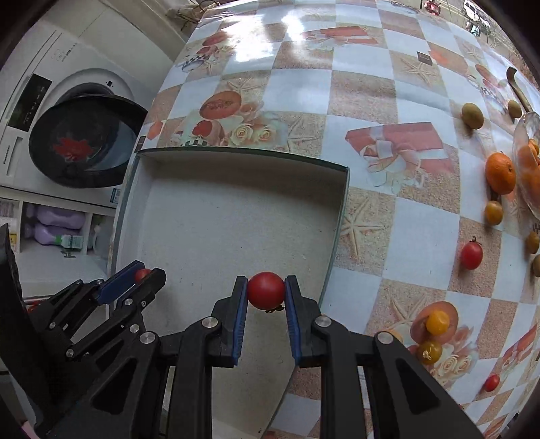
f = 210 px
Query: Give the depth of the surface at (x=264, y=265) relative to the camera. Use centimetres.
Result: 16.2 centimetres
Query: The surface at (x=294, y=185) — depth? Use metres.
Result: 0.160 metres
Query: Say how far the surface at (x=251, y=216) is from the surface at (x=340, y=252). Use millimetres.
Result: 76 millimetres
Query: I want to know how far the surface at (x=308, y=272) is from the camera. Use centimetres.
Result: 15.2 centimetres
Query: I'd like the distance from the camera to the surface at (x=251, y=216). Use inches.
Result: 6.6 inches
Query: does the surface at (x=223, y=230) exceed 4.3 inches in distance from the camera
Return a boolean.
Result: true
